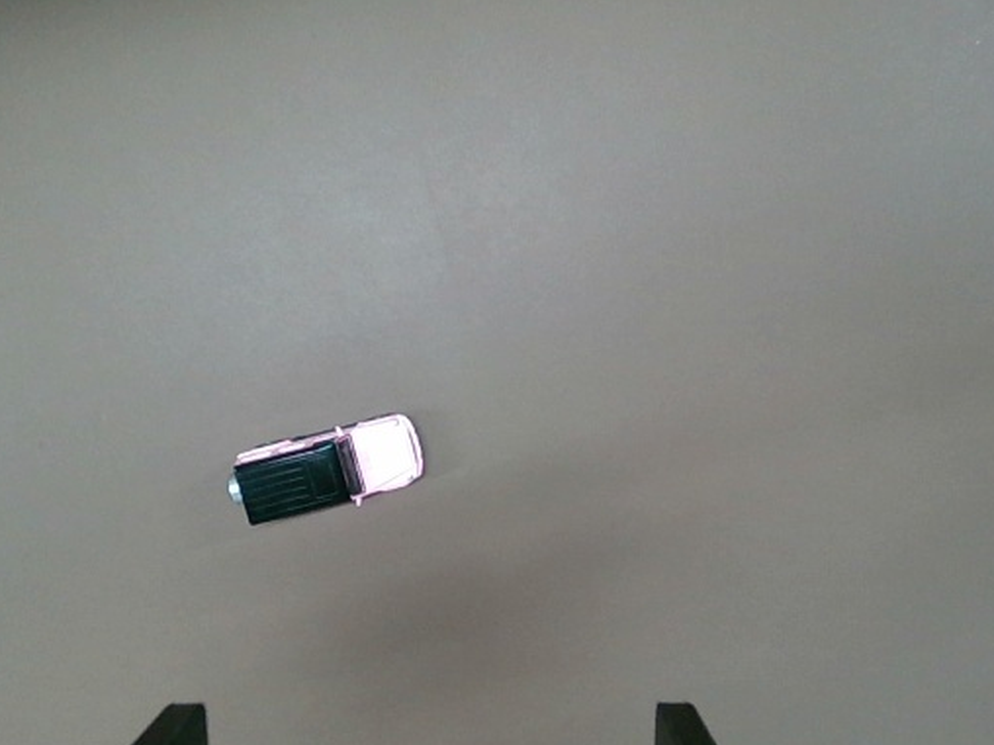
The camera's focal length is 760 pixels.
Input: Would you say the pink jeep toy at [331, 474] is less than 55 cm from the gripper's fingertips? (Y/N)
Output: Y
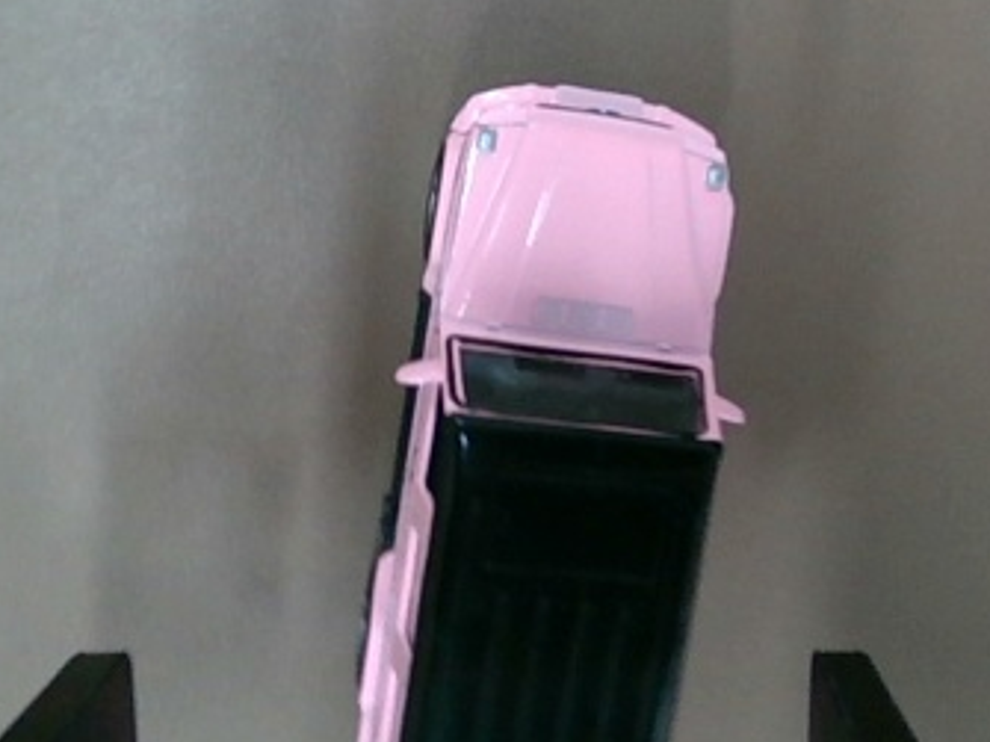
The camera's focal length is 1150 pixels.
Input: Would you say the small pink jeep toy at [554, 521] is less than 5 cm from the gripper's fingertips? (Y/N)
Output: Y
